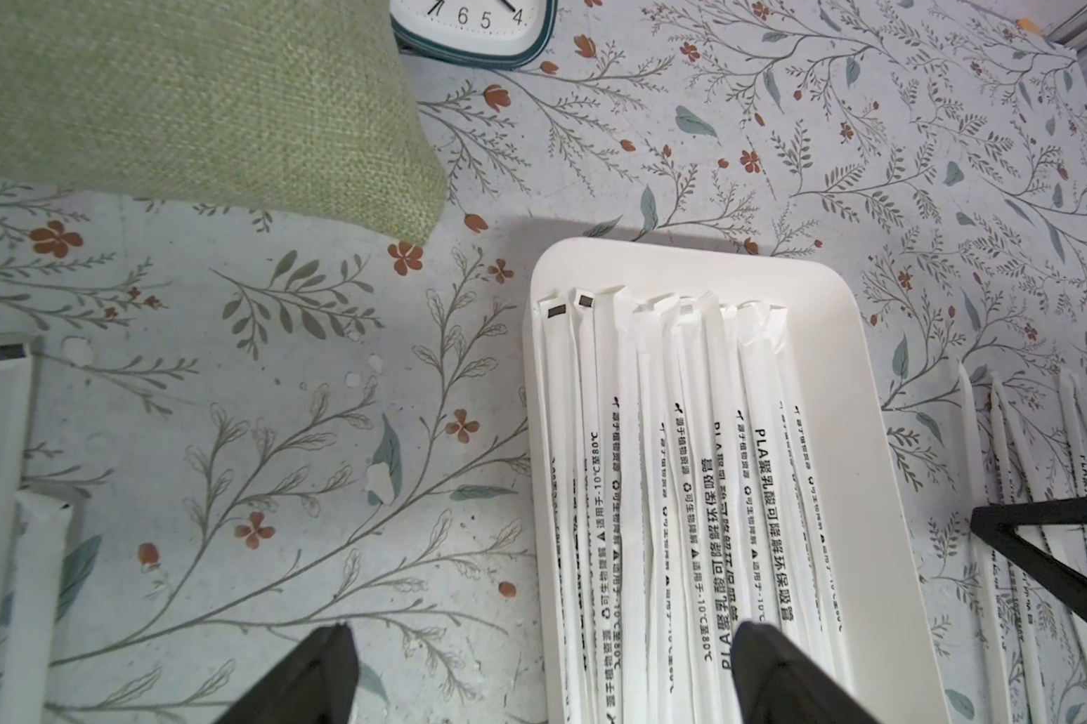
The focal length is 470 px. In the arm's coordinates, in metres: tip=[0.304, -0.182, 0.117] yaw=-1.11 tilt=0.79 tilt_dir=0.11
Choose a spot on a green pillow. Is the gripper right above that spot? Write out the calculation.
Green pillow: at (217, 84)
Going straight down, the gripper lands at: (471, 584)
Error right in the picture: about -0.086 m
Error up in the picture: about 0.130 m
Picture right, in the arm's axes = (cos(yaw), sin(yaw)) = (cos(-1.11), sin(-1.11)) = (0.445, -0.896)
Picture up, in the arm's axes = (-sin(yaw), cos(yaw)) = (0.896, 0.445)
Move = error right * picture right + error up * picture up = -0.086 * (0.445, -0.896) + 0.130 * (0.896, 0.445) = (0.078, 0.135) m
Target = tip + move = (0.304, -0.182) + (0.078, 0.135) = (0.382, -0.047) m
Length of the move = sqrt(0.078^2 + 0.135^2) = 0.156 m
Lined up (within 0.02 m)? 0.156 >= 0.02, so no
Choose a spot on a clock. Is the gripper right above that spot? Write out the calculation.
Clock: at (470, 14)
Going straight down, the gripper lands at: (471, 584)
Error right in the picture: about -0.015 m
Error up in the picture: about 0.247 m
Picture right, in the arm's axes = (cos(yaw), sin(yaw)) = (cos(-1.11), sin(-1.11)) = (0.445, -0.896)
Picture up, in the arm's axes = (-sin(yaw), cos(yaw)) = (0.896, 0.445)
Move = error right * picture right + error up * picture up = -0.015 * (0.445, -0.896) + 0.247 * (0.896, 0.445) = (0.215, 0.123) m
Target = tip + move = (0.304, -0.182) + (0.215, 0.123) = (0.519, -0.059) m
Length of the move = sqrt(0.215^2 + 0.123^2) = 0.248 m
Lined up (within 0.02 m)? 0.248 >= 0.02, so no
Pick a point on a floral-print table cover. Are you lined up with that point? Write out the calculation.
Floral-print table cover: at (282, 424)
Going straight down, the gripper lands at: (471, 584)
Error right in the picture: about -0.076 m
Error up in the picture: about 0.058 m
Picture right, in the arm's axes = (cos(yaw), sin(yaw)) = (cos(-1.11), sin(-1.11)) = (0.445, -0.896)
Picture up, in the arm's axes = (-sin(yaw), cos(yaw)) = (0.896, 0.445)
Move = error right * picture right + error up * picture up = -0.076 * (0.445, -0.896) + 0.058 * (0.896, 0.445) = (0.018, 0.094) m
Target = tip + move = (0.304, -0.182) + (0.018, 0.094) = (0.322, -0.088) m
Length of the move = sqrt(0.018^2 + 0.094^2) = 0.096 m
Lined up (within 0.02 m)? 0.096 >= 0.02, so no
